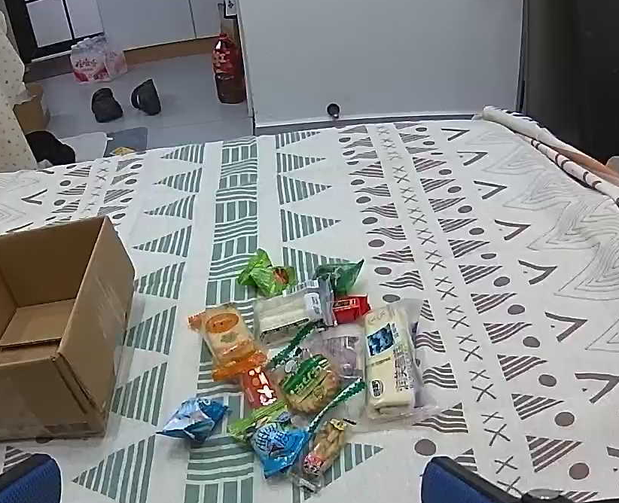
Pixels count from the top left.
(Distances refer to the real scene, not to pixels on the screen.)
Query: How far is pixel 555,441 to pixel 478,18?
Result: Roughly 157 centimeters
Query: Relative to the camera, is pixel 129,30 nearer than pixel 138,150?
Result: No
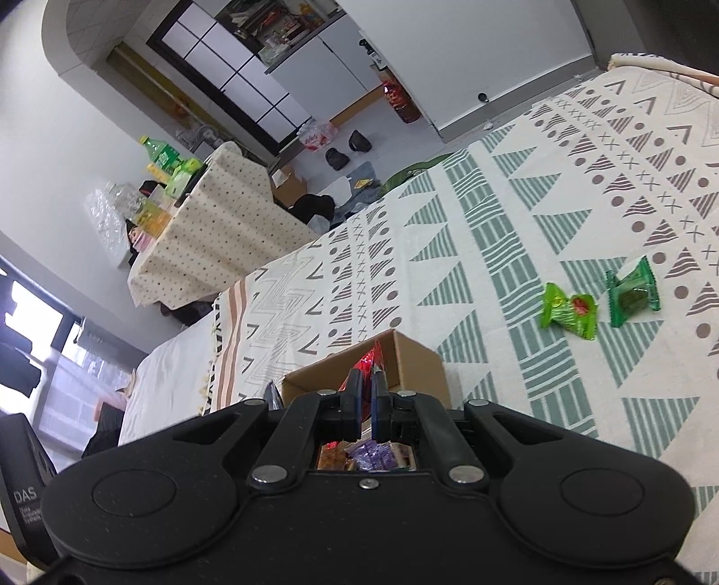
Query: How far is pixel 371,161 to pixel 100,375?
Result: Roughly 256 centimeters
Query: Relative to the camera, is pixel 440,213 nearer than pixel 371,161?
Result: Yes
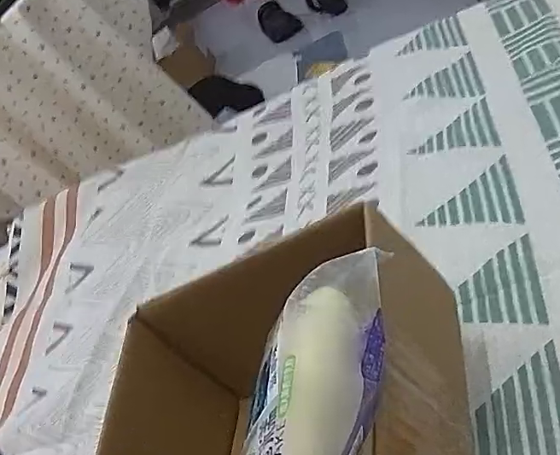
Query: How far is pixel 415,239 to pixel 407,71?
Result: Roughly 21 centimeters
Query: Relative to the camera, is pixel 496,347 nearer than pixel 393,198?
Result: Yes
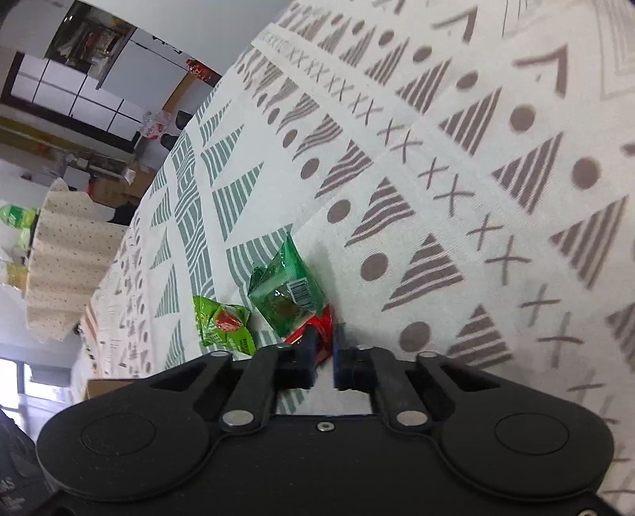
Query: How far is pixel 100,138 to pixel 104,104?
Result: Roughly 38 centimeters
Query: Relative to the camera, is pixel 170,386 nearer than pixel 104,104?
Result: Yes
